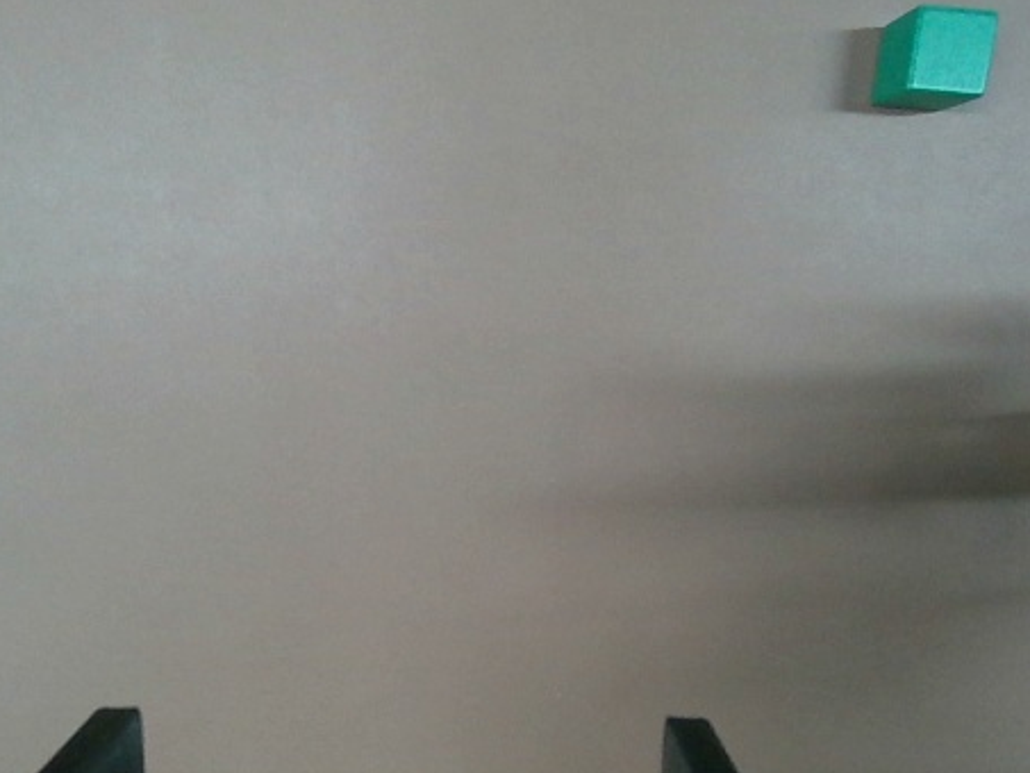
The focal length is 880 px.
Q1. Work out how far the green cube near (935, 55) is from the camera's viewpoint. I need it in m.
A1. 0.534

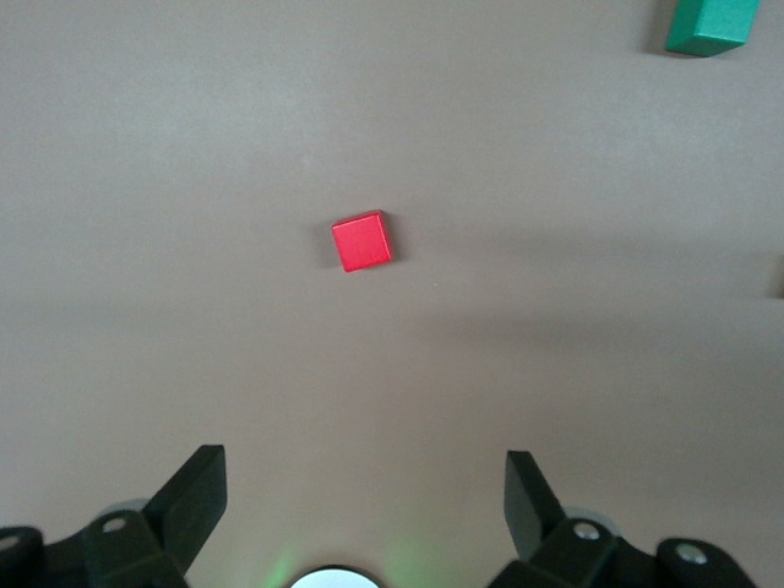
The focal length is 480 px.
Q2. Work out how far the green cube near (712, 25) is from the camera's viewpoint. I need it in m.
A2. 0.424

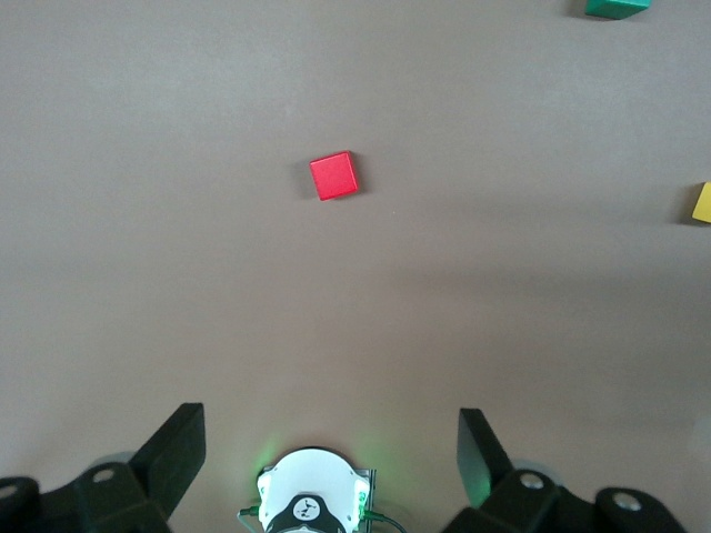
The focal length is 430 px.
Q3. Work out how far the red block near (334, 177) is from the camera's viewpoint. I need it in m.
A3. 0.529

